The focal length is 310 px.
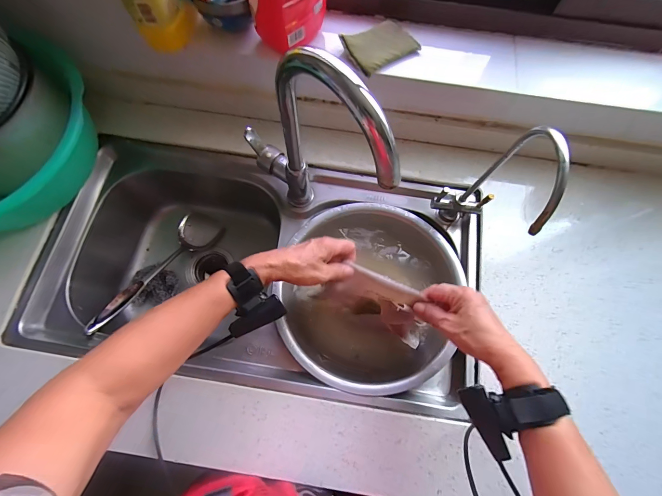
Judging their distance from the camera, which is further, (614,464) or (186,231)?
(186,231)

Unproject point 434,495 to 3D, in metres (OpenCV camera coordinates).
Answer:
(0.143, 0.343, 0.428)

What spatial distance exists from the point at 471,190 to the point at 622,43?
361 mm

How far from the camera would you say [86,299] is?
56.4 cm

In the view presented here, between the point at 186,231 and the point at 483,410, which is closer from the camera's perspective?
the point at 483,410

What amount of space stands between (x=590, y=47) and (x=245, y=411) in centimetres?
81.2

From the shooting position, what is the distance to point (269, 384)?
0.47m

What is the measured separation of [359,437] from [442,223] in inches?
15.24

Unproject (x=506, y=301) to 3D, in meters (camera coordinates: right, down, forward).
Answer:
(0.289, 0.089, 0.510)

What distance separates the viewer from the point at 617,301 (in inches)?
20.06

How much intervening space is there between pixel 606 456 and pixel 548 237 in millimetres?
333

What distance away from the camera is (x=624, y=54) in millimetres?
518

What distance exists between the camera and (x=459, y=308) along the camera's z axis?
0.37m

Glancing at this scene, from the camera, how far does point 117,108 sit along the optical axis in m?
0.59

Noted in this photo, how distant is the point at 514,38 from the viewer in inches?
20.51

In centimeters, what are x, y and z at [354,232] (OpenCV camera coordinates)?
(4.6, -3.1, 61.5)

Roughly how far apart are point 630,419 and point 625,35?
0.60 m

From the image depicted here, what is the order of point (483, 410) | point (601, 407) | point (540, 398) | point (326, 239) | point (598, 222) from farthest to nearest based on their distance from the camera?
point (598, 222)
point (601, 407)
point (326, 239)
point (483, 410)
point (540, 398)

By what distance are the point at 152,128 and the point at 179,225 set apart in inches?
8.39

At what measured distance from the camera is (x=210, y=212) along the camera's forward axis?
73.1cm

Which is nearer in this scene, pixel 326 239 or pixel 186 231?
pixel 326 239

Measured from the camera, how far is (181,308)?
0.32 meters

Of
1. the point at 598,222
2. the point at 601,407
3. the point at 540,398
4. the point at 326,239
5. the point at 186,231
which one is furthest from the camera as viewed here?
the point at 186,231
